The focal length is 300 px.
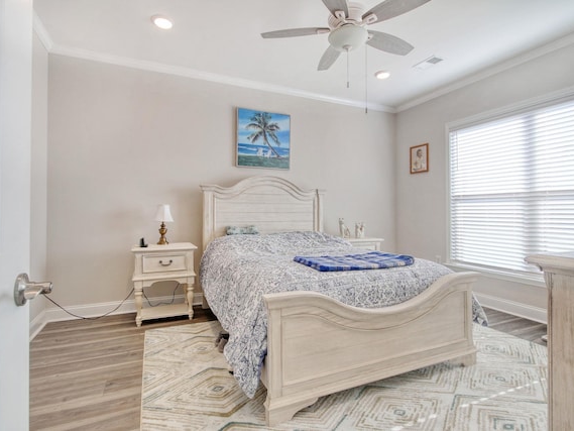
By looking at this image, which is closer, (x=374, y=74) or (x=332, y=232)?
(x=374, y=74)

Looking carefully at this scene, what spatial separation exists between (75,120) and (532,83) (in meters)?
4.65

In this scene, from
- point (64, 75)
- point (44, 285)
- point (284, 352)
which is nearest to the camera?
point (44, 285)

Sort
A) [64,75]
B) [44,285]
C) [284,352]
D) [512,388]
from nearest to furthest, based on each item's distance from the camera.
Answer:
[44,285]
[284,352]
[512,388]
[64,75]

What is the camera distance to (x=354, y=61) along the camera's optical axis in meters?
3.24

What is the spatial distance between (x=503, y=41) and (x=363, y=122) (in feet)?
6.35

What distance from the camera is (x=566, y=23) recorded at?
2592 millimetres

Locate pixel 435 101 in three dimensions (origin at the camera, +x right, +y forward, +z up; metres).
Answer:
(2.04, 4.13, 1.56)

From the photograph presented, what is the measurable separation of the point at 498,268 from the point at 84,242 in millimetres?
4479

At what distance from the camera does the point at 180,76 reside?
3.44 m

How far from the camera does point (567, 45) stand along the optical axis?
2798mm

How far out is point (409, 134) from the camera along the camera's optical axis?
4567mm

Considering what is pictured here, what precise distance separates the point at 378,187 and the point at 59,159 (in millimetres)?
4061

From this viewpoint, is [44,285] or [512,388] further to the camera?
[512,388]

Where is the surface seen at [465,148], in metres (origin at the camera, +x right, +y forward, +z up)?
(2.24, 3.76, 0.83)

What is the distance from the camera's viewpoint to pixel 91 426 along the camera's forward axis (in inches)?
60.1

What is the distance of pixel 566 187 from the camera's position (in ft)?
9.29

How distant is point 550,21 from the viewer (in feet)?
8.41

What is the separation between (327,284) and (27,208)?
1.43 metres

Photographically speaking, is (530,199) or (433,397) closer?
(433,397)

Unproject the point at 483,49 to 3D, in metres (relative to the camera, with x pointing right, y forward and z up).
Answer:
(1.97, 3.01, 1.66)

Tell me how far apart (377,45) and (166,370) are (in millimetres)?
2803

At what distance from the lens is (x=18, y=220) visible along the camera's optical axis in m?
0.63
